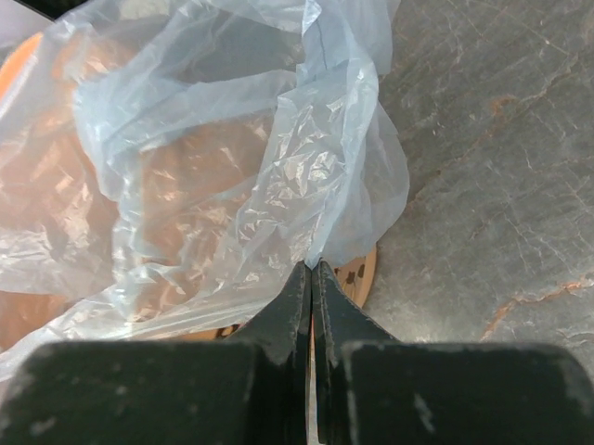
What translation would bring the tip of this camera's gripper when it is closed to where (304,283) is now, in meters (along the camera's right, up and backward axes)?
(-0.004, -0.001, 0.031)

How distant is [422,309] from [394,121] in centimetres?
16.9

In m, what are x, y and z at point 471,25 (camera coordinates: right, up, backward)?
(0.147, 0.165, -0.327)

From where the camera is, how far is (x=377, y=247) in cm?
36.5

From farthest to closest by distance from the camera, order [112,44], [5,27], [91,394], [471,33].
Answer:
1. [5,27]
2. [471,33]
3. [112,44]
4. [91,394]

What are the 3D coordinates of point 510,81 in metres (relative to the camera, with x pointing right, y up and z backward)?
(0.169, 0.111, -0.306)

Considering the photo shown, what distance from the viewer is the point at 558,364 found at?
1.24 inches

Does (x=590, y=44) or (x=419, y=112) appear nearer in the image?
(x=590, y=44)

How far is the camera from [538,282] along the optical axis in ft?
0.937

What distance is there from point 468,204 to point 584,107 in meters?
0.105

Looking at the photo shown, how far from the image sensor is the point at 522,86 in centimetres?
30.1

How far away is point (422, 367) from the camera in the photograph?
32 millimetres

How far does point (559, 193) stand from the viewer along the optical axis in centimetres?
28.1

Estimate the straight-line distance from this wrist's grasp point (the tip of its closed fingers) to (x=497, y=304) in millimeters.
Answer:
218

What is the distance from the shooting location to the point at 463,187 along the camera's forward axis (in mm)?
322

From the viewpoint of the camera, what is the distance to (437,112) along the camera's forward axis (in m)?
0.340

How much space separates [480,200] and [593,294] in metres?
0.102

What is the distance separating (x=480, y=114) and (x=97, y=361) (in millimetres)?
344

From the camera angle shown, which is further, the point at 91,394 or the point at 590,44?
the point at 590,44

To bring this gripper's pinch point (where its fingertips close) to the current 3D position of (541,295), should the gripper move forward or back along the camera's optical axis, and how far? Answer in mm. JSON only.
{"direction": "forward", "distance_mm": 135}

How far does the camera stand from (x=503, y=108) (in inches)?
12.13

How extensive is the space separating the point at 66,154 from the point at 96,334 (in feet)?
0.371

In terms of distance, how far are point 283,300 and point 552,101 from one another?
0.952ft

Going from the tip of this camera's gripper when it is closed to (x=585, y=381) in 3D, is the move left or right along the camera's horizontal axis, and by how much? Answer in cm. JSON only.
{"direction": "right", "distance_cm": 1.7}

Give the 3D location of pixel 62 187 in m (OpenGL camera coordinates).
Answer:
(-0.146, 0.022, -0.256)

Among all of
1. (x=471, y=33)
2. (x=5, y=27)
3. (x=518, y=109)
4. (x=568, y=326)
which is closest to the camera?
(x=568, y=326)

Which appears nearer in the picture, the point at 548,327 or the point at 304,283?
the point at 304,283
